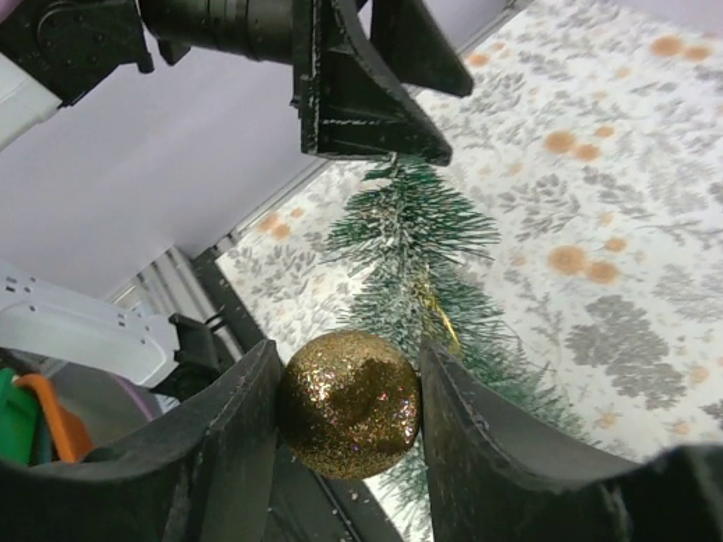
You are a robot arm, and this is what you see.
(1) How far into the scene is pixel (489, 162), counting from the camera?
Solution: approximately 746 millimeters
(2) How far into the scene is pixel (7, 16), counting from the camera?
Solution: approximately 287 millimeters
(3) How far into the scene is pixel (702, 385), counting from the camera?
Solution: approximately 514 millimeters
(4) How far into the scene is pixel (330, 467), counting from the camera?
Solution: approximately 129 millimeters
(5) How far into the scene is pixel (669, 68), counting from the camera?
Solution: approximately 721 millimeters
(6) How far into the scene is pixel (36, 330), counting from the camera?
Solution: approximately 459 millimeters
